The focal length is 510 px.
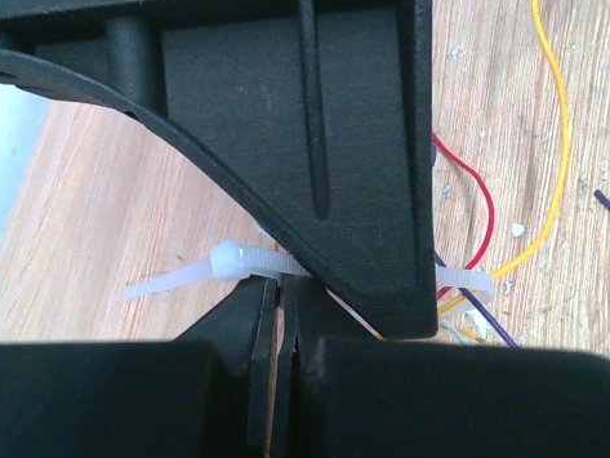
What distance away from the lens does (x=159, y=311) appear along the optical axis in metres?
0.306

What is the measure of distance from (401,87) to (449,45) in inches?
5.97

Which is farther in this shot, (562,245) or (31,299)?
(31,299)

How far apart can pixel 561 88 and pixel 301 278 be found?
150 mm

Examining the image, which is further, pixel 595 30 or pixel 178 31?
pixel 595 30

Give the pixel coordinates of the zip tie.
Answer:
[236,263]

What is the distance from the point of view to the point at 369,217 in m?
0.112

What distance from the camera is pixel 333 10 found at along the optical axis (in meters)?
0.106

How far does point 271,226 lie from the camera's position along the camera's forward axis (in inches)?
4.45

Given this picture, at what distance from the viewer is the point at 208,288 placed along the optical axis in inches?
11.30

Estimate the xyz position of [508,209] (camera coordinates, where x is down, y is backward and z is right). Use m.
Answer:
(-0.008, -0.202, 0.080)

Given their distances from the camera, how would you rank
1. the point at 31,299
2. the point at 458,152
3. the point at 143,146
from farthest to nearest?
the point at 31,299 > the point at 143,146 > the point at 458,152

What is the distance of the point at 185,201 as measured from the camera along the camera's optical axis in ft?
1.057

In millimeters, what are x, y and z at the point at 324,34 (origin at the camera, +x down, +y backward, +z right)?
(-42, -107, 4)

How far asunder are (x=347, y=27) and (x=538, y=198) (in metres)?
0.124

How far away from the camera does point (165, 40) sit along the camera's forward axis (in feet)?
0.354

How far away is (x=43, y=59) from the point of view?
9.8 cm

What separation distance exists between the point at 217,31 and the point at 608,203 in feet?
0.493
